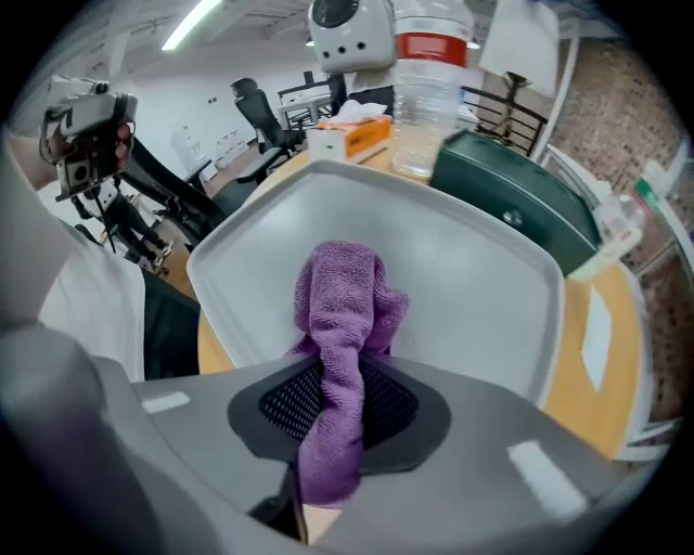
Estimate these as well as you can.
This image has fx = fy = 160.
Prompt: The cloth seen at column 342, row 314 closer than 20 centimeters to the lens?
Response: yes

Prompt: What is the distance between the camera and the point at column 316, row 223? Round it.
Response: About 19 centimeters.

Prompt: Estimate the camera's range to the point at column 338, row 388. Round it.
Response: I'd estimate 8 centimeters.

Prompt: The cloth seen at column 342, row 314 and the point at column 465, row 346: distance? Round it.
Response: Estimated: 11 centimeters.

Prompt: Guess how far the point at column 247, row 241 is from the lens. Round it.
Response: Close to 18 centimeters.

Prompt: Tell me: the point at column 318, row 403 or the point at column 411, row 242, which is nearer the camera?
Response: The point at column 318, row 403 is in front.

